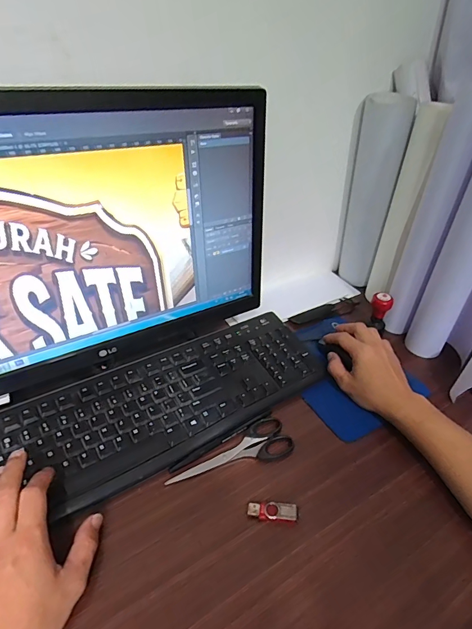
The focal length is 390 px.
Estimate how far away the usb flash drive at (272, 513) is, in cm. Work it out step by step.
Edge pixels: (246, 510), (298, 513)
Actual size across the view ≈ 5.5 cm
Size in the image = √((298 − 246)² + (513 − 510)²) = 52 px
Distance = focal length × actual size / size in the image = 390 × 5.5 / 52 = 41.2 cm
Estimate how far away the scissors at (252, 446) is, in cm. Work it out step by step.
Edge pixels: (167, 485), (272, 417)
Actual size across the view ≈ 14.8 cm
Size in the image = √((272 − 167)² + (485 − 417)²) = 125 px
Distance = focal length × actual size / size in the image = 390 × 14.8 / 125 = 46.2 cm
